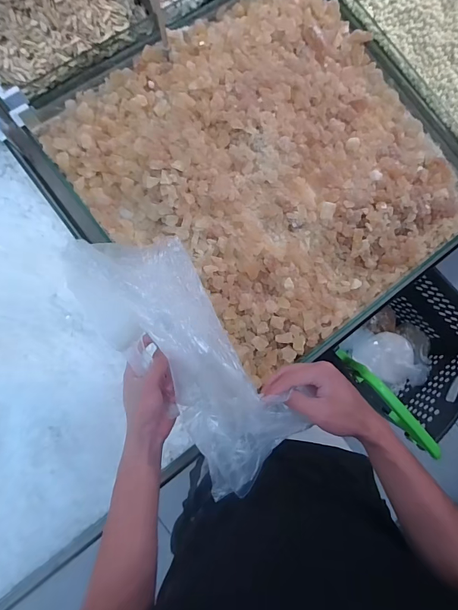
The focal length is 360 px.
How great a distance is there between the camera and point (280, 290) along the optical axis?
76.3 centimetres

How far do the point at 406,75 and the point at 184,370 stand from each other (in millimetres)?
876

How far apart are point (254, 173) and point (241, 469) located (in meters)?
0.57

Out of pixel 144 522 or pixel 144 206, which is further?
pixel 144 206

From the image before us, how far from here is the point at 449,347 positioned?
1165 millimetres

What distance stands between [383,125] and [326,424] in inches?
29.95

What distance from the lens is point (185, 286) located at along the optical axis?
0.48m

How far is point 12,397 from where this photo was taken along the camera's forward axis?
0.67m

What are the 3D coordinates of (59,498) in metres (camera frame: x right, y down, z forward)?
(-0.298, 0.346, 0.664)

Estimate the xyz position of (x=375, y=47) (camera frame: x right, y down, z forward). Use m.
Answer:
(0.357, -0.621, 0.835)

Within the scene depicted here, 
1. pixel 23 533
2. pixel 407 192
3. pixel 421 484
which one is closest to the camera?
pixel 421 484

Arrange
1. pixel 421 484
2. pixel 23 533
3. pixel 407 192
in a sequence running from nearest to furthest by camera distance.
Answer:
pixel 421 484 → pixel 23 533 → pixel 407 192

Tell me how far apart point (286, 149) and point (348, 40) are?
0.33 metres

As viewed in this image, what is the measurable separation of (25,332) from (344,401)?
590 millimetres

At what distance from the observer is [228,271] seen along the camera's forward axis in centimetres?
75.1

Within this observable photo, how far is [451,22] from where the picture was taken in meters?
0.81

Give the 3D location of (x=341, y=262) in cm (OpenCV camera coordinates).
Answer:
(26.1, -9.8, 79.4)

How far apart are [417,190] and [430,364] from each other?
705 millimetres

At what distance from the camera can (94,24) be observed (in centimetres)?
81.5

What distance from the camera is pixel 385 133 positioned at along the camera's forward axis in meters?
0.81

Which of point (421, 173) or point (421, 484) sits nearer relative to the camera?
point (421, 484)

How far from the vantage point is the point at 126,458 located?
18.09 inches

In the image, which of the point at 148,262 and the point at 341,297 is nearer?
the point at 148,262
